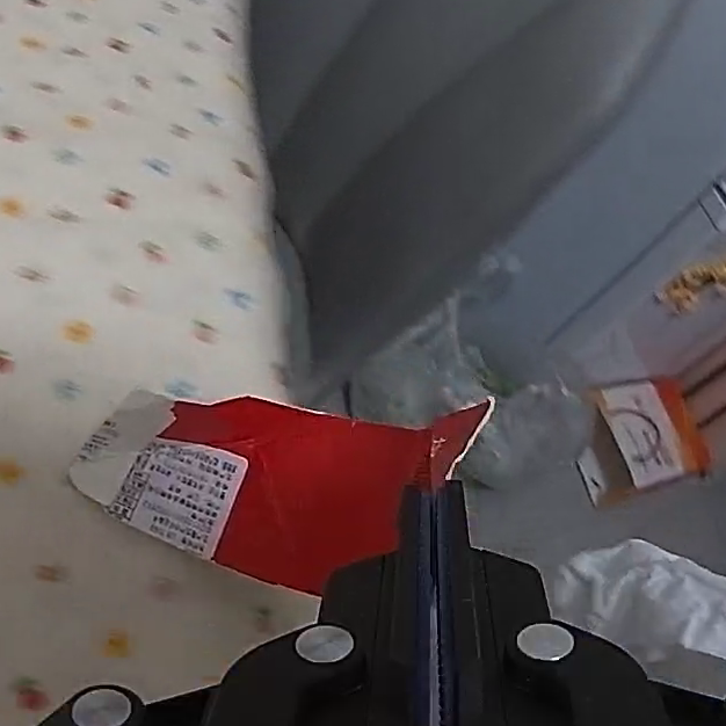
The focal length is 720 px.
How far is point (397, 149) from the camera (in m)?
0.57
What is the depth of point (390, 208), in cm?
56.5
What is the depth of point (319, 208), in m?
0.64
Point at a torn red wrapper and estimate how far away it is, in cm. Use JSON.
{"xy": [285, 494], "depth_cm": 14.8}
